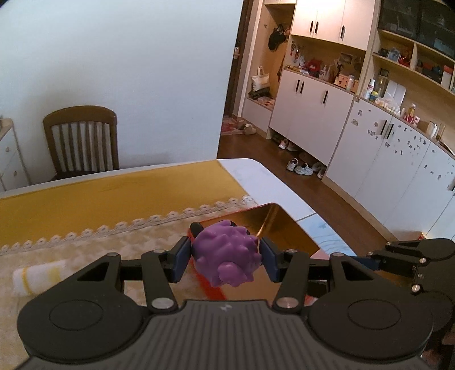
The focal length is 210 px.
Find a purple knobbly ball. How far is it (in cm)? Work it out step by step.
Pixel: (227, 253)
Endpoints: (194, 259), (258, 249)
Apparent size = √((258 - 194)² + (259 - 249)²) = 65 px
Real size ≈ 4.5 cm
Distance from the camera = focal length · real size / apparent size = 210 · 4.5 / 65 = 14.5 cm
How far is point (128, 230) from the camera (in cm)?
35.9
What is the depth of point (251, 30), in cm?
232.6
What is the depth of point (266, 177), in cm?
58.6
